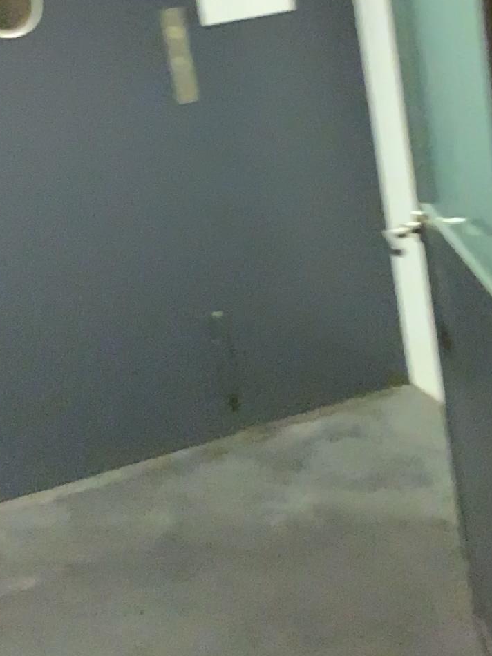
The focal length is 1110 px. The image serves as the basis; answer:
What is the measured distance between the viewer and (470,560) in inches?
80.7

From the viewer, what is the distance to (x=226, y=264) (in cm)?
373

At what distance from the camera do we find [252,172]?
367 cm

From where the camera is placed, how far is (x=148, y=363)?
12.3 ft

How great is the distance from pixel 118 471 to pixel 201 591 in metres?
0.87

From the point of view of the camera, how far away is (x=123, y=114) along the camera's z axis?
350cm

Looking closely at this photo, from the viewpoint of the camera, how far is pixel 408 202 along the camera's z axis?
147 inches

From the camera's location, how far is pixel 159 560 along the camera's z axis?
3147 millimetres

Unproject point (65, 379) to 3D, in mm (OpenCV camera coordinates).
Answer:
(-588, 165, 3695)

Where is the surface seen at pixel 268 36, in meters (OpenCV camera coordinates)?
(0.07, -0.95, 3.55)

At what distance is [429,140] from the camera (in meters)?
3.67

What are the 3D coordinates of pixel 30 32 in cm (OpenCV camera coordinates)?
(-66, -90, 334)

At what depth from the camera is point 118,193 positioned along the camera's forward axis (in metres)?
3.56
